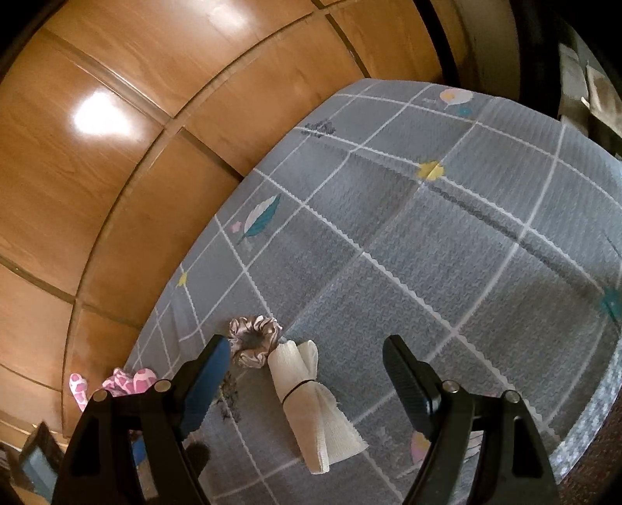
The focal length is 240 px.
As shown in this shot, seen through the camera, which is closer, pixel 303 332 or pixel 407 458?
pixel 407 458

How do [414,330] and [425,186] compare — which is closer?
[414,330]

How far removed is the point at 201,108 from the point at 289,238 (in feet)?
0.924

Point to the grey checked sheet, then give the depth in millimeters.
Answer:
(447, 241), 165 millimeters

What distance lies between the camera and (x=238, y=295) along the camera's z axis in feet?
0.902

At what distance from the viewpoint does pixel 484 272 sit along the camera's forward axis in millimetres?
139

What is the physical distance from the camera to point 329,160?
28.2 centimetres

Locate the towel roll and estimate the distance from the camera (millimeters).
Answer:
[311,404], 141 millimeters

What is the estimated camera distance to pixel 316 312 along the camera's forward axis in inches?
8.15

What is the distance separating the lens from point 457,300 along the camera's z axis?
144 millimetres

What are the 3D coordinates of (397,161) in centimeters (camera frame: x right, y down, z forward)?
(9.7, -11.7, 22.1)

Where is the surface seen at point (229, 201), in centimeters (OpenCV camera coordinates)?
(-12.9, -11.8, 37.9)

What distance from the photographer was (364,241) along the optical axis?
20.9 cm

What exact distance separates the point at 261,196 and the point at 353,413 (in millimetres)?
296

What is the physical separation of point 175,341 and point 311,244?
25.8cm

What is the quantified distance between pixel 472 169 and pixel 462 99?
0.471ft

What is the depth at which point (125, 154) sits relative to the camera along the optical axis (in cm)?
26.8

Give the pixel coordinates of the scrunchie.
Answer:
(255,346)

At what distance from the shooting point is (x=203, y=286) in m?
0.325

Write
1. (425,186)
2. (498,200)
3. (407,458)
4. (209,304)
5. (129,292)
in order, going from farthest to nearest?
1. (129,292)
2. (209,304)
3. (425,186)
4. (498,200)
5. (407,458)
